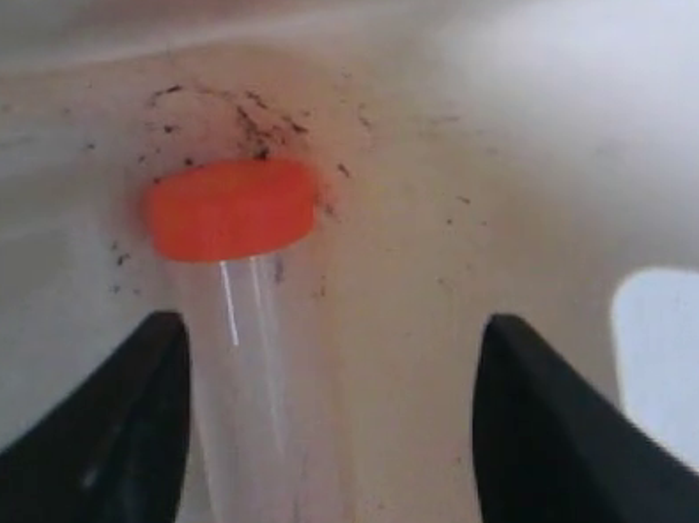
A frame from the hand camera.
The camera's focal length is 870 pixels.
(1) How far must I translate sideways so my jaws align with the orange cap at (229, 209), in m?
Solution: Left 0.022 m.
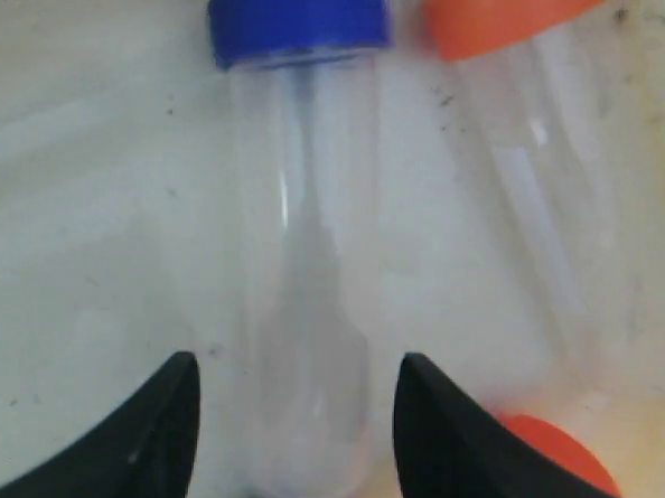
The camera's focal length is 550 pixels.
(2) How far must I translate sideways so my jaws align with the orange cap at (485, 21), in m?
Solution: Right 0.036 m.
